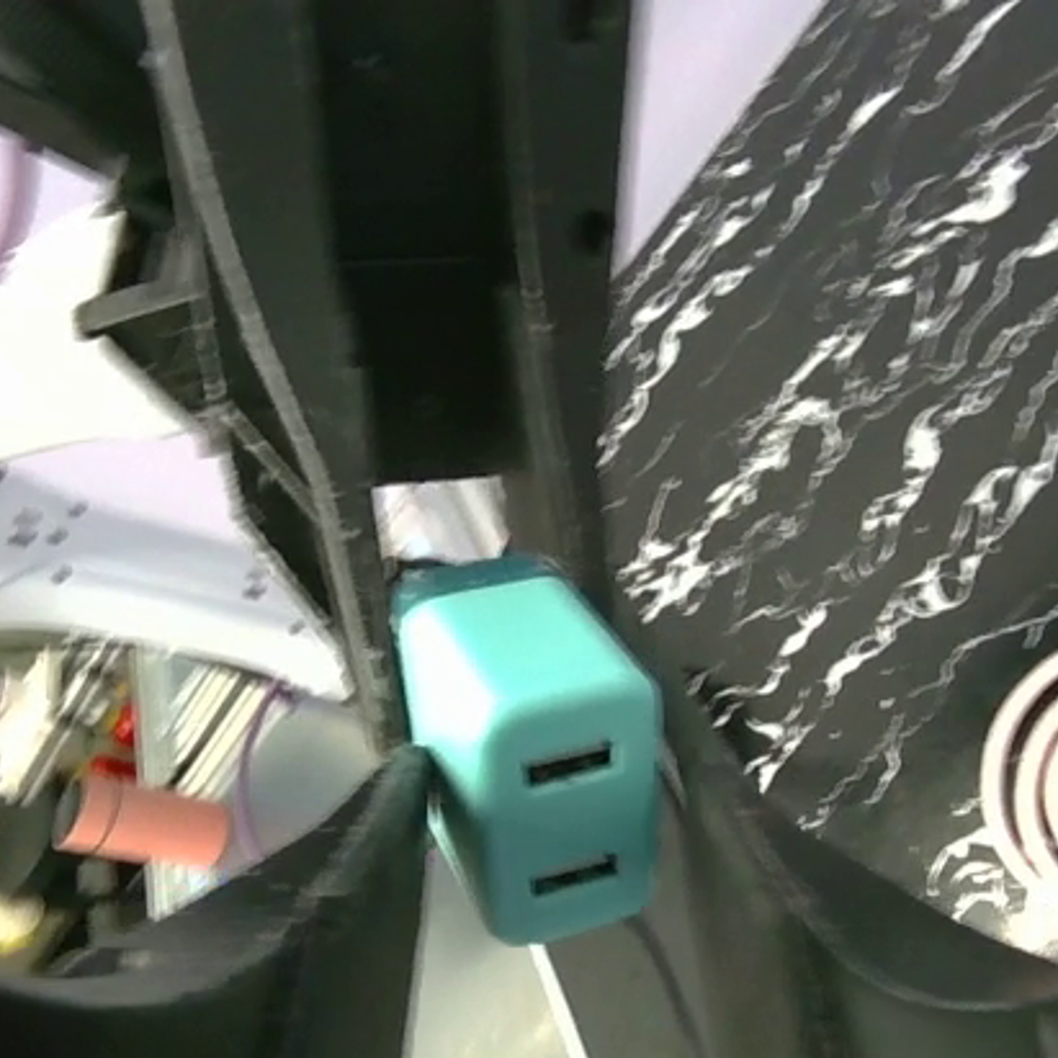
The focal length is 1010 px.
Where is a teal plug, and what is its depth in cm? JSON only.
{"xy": [534, 706], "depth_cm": 12.3}
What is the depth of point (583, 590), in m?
0.16
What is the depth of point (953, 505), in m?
0.47
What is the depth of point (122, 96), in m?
0.22
